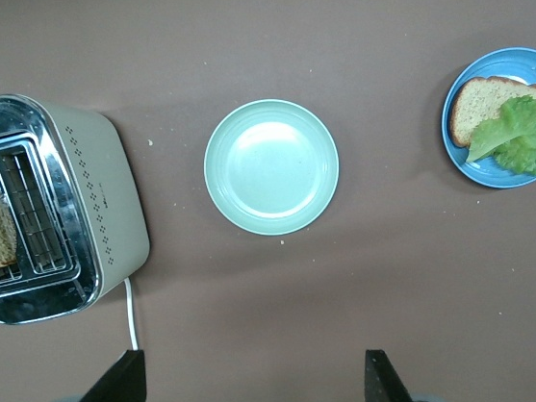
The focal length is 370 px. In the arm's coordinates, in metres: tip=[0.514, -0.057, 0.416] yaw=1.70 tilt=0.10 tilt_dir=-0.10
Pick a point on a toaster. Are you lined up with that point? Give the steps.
Toaster: pixel (95, 203)
Going straight down, the gripper lands at: (279, 205)
Offset right in the image ≈ -0.212 m
Offset up in the image ≈ 0.031 m
Image right, in the arm's axes = (cos(yaw), sin(yaw)) = (cos(1.70), sin(1.70)) = (-0.129, 0.992)
Image up, in the arm's axes = (-sin(yaw), cos(yaw)) = (-0.992, -0.129)
Move = offset right × image right + offset up × image up = -0.212 × (-0.129, 0.992) + 0.031 × (-0.992, -0.129) = (-0.003, -0.214) m
New position = tip + move = (0.514, -0.057) + (-0.003, -0.214) = (0.511, -0.271) m
Distance to move = √((-0.003)² + (-0.214)²) = 0.214 m
Lined up (within 0.02 m)? 0.214 ≥ 0.02, so no
